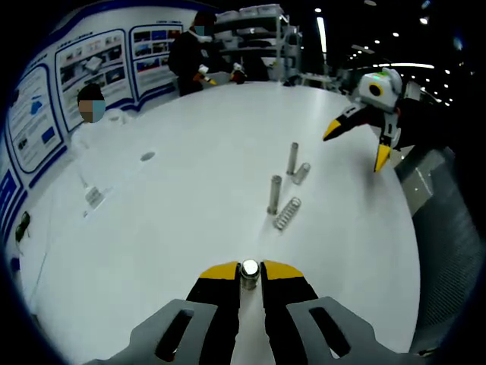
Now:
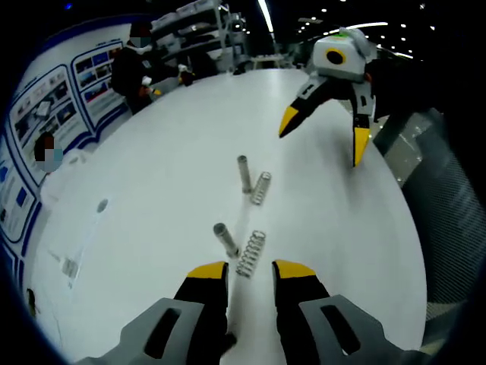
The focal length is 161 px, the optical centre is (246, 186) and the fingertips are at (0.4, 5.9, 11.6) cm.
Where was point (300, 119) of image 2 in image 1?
[340, 131]
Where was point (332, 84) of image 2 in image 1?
[369, 111]
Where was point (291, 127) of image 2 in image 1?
[333, 135]
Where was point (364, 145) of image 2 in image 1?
[384, 158]
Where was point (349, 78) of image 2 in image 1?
[383, 108]
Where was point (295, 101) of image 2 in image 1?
[339, 116]
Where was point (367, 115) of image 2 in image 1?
[390, 137]
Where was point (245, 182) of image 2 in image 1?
[290, 165]
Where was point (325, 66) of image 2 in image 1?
[366, 95]
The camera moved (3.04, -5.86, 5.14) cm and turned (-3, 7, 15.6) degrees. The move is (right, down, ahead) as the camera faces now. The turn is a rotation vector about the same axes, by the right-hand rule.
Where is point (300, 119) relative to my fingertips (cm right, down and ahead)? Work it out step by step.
Same point in image 1: (340, 131)
Lens distortion: too large to triangulate
Depth ~ 21.3 cm
Right of the camera ~ 7.9 cm
Down from the camera ~ -9.8 cm
Offset = (right, down, depth) - fingertips = (7.9, -9.8, 21.3) - (0.4, 5.9, 11.6) = (7.5, -15.7, 9.7) cm
Between the fingers? no
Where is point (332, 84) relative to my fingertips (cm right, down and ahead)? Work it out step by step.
Same point in image 1: (369, 111)
Lens distortion: too large to triangulate
Depth ~ 18.2 cm
Right of the camera ~ 12.9 cm
Down from the camera ~ -15.3 cm
Offset = (right, down, depth) - fingertips = (12.9, -15.3, 18.2) - (0.4, 5.9, 11.6) = (12.5, -21.2, 6.6) cm
Between the fingers? no
